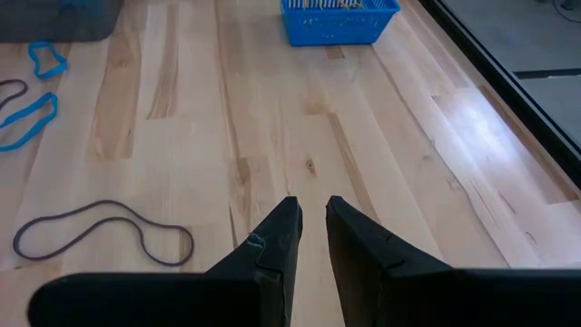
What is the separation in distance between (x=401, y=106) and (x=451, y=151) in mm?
77

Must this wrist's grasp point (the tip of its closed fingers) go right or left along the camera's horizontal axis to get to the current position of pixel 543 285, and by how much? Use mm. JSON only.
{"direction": "right", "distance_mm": 20}

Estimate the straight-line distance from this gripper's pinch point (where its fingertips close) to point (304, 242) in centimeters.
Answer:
15.1

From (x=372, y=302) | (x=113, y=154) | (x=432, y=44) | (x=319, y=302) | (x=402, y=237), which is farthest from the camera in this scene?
(x=432, y=44)

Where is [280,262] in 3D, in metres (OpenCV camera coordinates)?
(-0.002, 0.021, 0.061)

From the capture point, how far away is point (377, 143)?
1.055 ft

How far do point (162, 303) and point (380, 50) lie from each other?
0.447 metres

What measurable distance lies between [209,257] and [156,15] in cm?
36.7

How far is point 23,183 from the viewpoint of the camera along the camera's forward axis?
261 millimetres

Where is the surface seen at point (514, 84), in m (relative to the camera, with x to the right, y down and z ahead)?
(0.291, -0.100, 0.377)

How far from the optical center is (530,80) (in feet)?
5.730

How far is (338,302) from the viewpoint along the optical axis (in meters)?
0.227

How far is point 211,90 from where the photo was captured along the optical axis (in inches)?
13.67

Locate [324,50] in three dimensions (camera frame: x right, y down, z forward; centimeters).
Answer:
(4.9, -15.3, 40.8)

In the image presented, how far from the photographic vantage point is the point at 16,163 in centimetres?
27.2

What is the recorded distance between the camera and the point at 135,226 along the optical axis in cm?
24.8

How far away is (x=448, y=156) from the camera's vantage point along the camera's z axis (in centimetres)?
31.9

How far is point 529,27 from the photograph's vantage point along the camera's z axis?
83.06 inches

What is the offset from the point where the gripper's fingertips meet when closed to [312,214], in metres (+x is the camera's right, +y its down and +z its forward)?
(0.011, 0.030, 0.158)

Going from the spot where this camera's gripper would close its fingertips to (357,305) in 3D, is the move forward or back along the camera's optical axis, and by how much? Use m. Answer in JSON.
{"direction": "back", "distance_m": 0.034}

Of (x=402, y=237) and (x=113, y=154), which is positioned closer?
(x=402, y=237)

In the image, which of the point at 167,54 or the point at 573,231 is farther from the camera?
the point at 167,54

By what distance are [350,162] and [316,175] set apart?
4.1 cm

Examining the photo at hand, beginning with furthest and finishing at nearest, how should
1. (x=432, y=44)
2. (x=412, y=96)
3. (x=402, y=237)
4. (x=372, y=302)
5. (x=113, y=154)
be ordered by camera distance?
(x=432, y=44)
(x=412, y=96)
(x=113, y=154)
(x=402, y=237)
(x=372, y=302)

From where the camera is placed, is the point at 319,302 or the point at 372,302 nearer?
the point at 372,302

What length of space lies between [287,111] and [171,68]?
15.7cm

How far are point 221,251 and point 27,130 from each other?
238 millimetres
